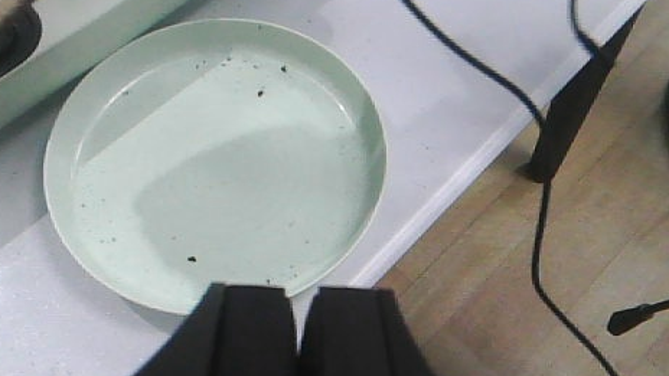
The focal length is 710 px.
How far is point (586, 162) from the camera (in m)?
1.297
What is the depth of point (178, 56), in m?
0.431
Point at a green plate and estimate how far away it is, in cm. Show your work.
Location: (216, 154)
Edges: (45, 192), (382, 134)
Span in the image = sqrt((382 - 45)^2 + (192 - 134)^2) = 342 px
Real span ≈ 18.4 cm
Depth = focal length * real span / span in the image = 710 * 18.4 / 342 = 38.2 cm
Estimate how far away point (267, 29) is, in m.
0.426
